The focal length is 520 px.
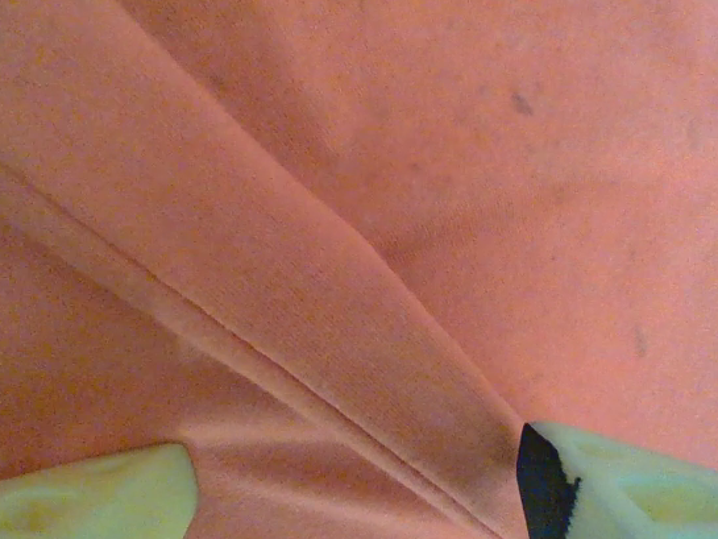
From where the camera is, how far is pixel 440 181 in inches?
4.01

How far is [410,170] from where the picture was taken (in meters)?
0.10

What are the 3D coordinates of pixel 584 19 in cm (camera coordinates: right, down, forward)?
(4.5, -5.0, 10.3)

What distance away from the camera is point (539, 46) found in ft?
0.33

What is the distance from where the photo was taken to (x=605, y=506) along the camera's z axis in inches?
2.57

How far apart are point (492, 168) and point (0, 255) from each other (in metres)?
0.09

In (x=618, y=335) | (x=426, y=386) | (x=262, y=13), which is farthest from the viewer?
(x=618, y=335)

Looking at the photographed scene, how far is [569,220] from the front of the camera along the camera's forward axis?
0.12m

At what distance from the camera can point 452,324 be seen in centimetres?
11.1

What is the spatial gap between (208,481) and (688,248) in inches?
4.80

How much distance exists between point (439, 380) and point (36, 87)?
3.45 inches

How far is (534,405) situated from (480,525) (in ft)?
0.10

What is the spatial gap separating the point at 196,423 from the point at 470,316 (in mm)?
59

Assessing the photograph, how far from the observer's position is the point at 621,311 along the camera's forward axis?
0.415 feet

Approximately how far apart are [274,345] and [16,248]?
0.04 meters

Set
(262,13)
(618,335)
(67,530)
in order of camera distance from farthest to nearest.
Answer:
(618,335), (262,13), (67,530)

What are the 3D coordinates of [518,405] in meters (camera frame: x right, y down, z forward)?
(0.037, 0.031, 0.122)

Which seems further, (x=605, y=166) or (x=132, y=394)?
(x=605, y=166)

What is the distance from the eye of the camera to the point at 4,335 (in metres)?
0.08

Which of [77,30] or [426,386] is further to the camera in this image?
[426,386]

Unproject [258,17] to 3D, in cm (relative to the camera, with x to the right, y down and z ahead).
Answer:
(-1.6, -4.1, 8.3)

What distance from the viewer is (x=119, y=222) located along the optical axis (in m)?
0.08

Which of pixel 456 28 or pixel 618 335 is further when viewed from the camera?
pixel 618 335
